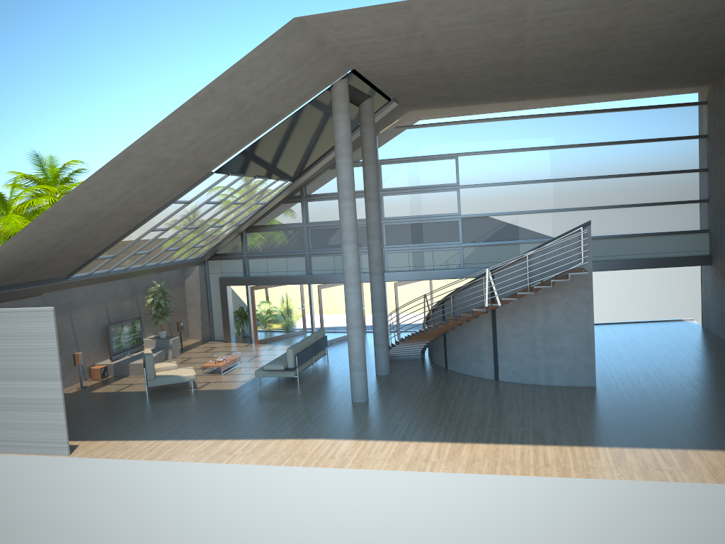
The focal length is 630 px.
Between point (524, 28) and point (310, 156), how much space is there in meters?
7.69

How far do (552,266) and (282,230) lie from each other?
9850 mm

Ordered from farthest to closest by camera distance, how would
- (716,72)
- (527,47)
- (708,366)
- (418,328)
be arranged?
1. (418,328)
2. (716,72)
3. (708,366)
4. (527,47)

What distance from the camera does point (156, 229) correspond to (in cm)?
1558

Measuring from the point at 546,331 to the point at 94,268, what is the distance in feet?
36.4

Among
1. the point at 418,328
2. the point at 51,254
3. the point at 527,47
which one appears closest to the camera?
the point at 527,47

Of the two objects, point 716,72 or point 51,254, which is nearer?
point 51,254

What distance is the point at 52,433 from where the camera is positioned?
1159 centimetres

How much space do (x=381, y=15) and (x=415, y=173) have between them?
9.63 meters

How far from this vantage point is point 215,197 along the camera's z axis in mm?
15961

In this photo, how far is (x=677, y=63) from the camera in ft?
48.1

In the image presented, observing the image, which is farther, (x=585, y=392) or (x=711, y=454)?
(x=585, y=392)

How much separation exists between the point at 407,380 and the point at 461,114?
30.9 feet

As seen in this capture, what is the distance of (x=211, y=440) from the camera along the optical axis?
1186cm

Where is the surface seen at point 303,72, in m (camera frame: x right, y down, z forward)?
(-1.11, -3.74, 11.78)

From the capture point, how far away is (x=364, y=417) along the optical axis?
1266 centimetres

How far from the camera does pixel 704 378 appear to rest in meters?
13.8

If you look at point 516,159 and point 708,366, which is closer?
point 708,366

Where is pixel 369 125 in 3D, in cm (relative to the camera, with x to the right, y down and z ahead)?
(17, -361, 1544)

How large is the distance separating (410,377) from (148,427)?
6.19m

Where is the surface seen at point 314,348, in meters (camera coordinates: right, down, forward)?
(-1.30, 2.04, 16.80)

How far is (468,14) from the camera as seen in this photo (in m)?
10.0

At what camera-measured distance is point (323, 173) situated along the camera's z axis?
20.1 meters
